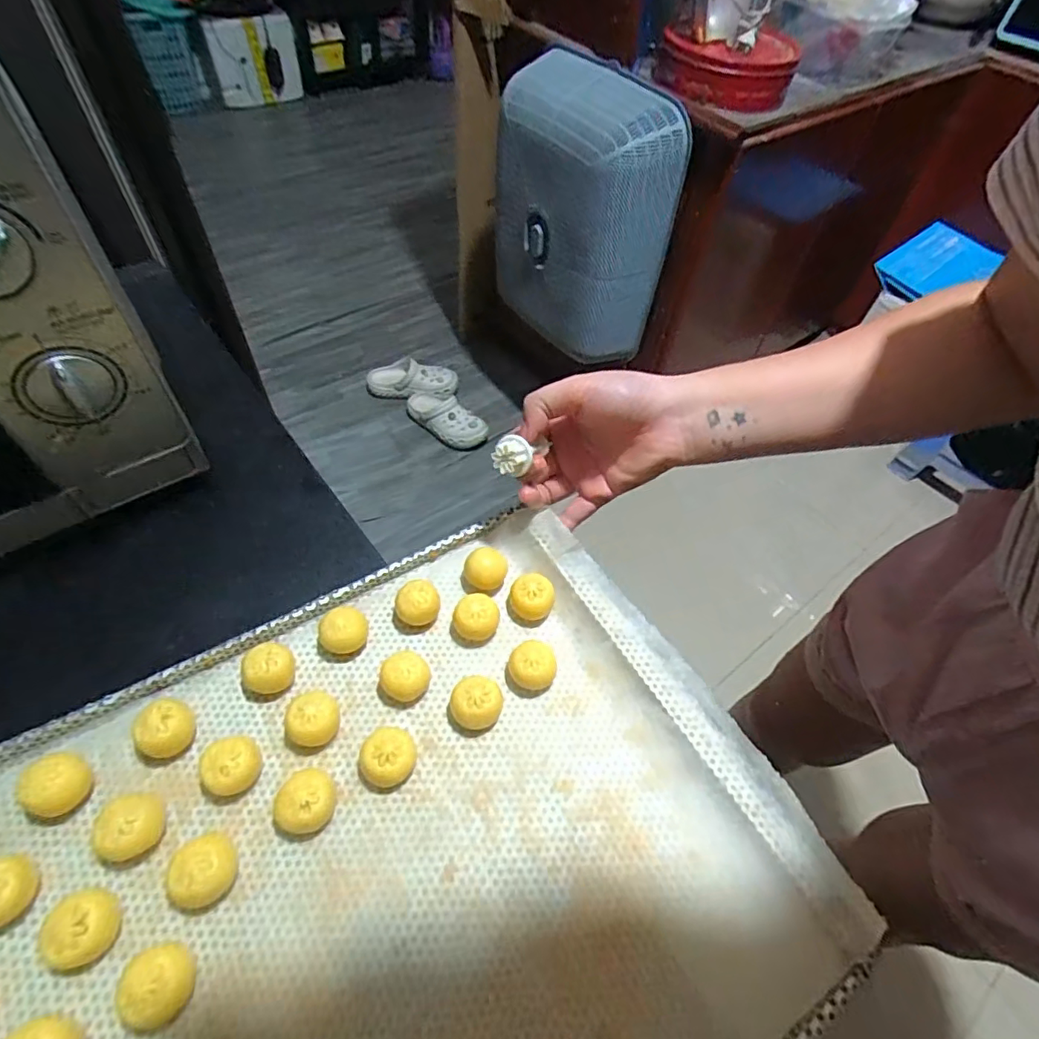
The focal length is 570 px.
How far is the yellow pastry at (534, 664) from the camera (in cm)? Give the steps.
Edge pixels: (532, 639), (532, 696)
True span ≈ 3.3 cm
Apparent span = 696 - 639 = 57 px
Depth = focal length × true span / apparent span = 570 × 3.3 / 57 = 33.0 cm
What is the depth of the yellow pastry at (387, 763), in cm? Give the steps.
Edge pixels: (387, 726), (387, 792)
True span ≈ 3.5 cm
Apparent span = 792 - 726 = 66 px
Depth = focal length × true span / apparent span = 570 × 3.5 / 66 = 30.2 cm
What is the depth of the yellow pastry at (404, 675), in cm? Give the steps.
Edge pixels: (404, 650), (404, 706)
True span ≈ 3.2 cm
Apparent span = 706 - 650 = 56 px
Depth = focal length × true span / apparent span = 570 × 3.2 / 56 = 32.6 cm
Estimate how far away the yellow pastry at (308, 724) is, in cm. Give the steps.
Edge pixels: (311, 690), (311, 751)
True span ≈ 3.3 cm
Apparent span = 751 - 690 = 61 px
Depth = focal length × true span / apparent span = 570 × 3.3 / 61 = 30.8 cm
